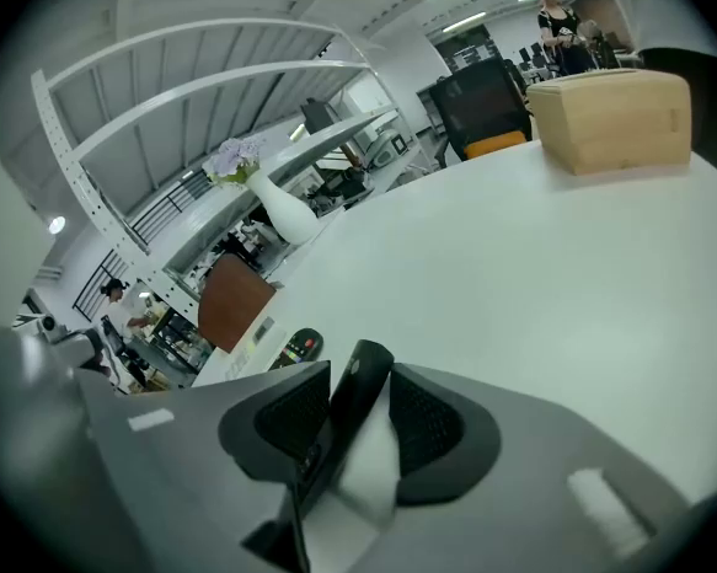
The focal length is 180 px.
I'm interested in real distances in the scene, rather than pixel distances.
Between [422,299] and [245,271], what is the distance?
1.053ft

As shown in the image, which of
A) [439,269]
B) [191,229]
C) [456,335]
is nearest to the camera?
[456,335]

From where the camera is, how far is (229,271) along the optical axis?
30.0 centimetres

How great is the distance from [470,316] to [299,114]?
6.164 ft

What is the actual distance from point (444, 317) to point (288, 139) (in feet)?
13.827

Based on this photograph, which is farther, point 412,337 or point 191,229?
point 191,229

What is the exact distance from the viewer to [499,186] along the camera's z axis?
163 millimetres

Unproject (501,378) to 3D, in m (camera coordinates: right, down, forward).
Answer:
(0.073, 0.049, 0.077)

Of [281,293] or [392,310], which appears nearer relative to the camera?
[392,310]

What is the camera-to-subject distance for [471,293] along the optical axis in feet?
0.390

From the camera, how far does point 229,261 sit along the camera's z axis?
299 millimetres

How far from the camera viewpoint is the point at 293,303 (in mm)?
280

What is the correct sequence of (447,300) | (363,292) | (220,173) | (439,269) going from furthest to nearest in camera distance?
1. (220,173)
2. (363,292)
3. (439,269)
4. (447,300)

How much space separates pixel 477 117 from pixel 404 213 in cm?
110.8

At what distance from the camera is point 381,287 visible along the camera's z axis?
0.599 feet

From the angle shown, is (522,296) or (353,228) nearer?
(522,296)

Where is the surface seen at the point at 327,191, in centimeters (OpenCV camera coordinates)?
(-19.6, -59.7, 107.2)

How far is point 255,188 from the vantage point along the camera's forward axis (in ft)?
1.208

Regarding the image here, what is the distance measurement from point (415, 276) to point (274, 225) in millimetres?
393

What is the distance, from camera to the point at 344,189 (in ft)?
2.893

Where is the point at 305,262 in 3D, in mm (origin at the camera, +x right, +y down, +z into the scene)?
(-107, -48, 367)

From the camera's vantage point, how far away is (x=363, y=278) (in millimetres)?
211

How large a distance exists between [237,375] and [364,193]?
917 millimetres
